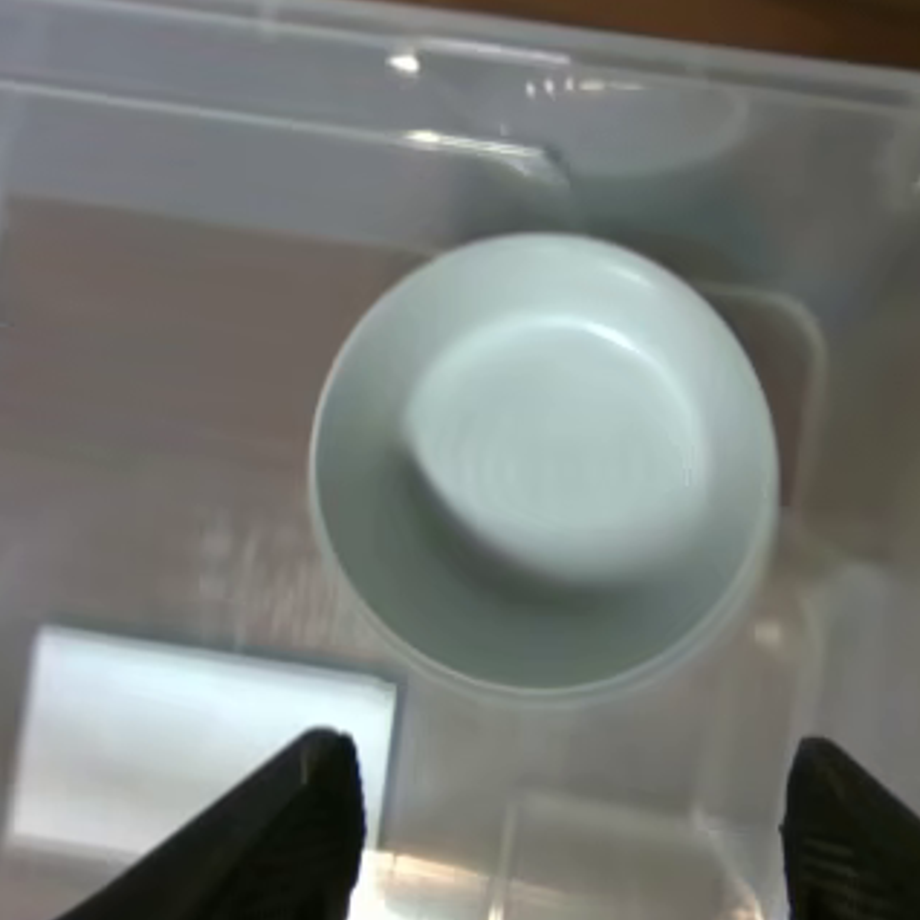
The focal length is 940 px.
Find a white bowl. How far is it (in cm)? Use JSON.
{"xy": [548, 432], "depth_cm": 28.7}
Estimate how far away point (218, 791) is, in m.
0.308
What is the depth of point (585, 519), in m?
0.289
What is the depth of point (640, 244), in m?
0.285
